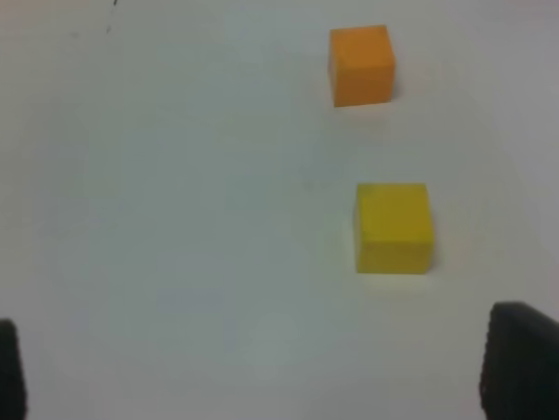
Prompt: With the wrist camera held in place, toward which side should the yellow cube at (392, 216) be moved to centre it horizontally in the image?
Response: left

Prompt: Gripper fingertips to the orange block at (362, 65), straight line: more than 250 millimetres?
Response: yes

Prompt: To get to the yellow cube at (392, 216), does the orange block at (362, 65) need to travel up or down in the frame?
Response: down

